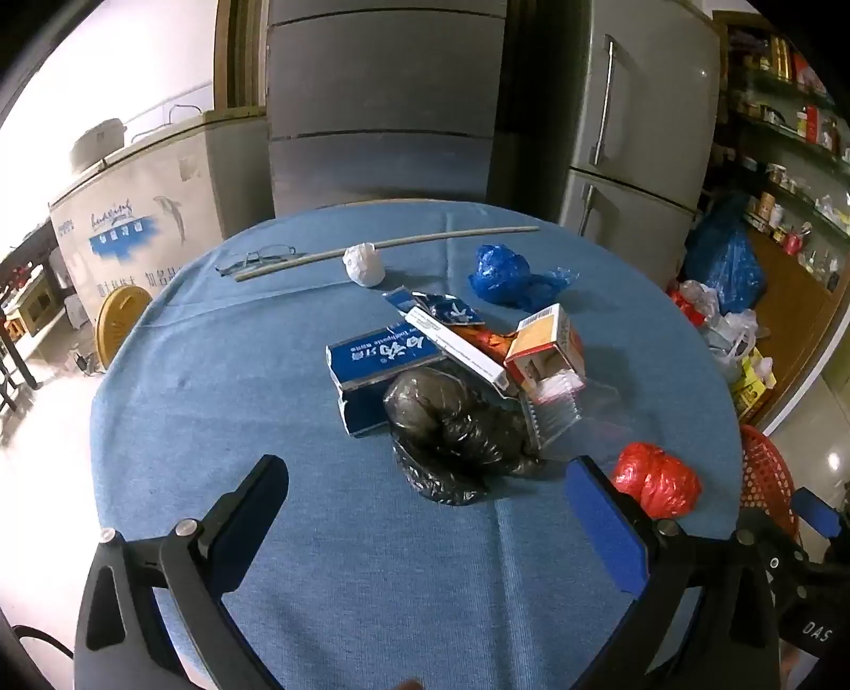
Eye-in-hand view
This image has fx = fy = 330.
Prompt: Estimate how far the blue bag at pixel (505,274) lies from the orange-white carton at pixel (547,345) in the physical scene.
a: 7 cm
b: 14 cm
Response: b: 14 cm

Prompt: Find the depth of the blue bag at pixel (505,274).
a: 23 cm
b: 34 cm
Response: b: 34 cm

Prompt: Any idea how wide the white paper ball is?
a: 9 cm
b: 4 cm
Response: b: 4 cm

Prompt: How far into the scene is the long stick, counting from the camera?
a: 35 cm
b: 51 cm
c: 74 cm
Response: b: 51 cm

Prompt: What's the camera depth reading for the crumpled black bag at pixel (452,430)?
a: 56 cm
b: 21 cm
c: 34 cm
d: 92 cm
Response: b: 21 cm

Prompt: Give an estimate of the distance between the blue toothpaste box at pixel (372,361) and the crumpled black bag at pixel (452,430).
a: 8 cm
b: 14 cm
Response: a: 8 cm

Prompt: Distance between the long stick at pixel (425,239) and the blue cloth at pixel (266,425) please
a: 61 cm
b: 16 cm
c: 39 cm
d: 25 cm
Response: c: 39 cm

